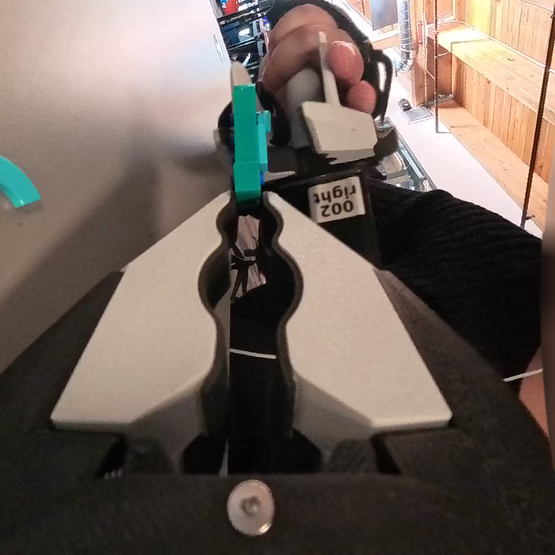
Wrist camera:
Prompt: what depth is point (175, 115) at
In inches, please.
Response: Approximately 10.2 inches

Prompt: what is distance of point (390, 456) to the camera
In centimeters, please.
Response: Approximately 6.5 centimeters

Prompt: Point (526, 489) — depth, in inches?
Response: Approximately 2.4 inches

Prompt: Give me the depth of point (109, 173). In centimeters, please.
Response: Approximately 15.5 centimeters

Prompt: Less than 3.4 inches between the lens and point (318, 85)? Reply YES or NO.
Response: NO

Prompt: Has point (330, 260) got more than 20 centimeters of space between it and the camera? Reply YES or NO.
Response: NO

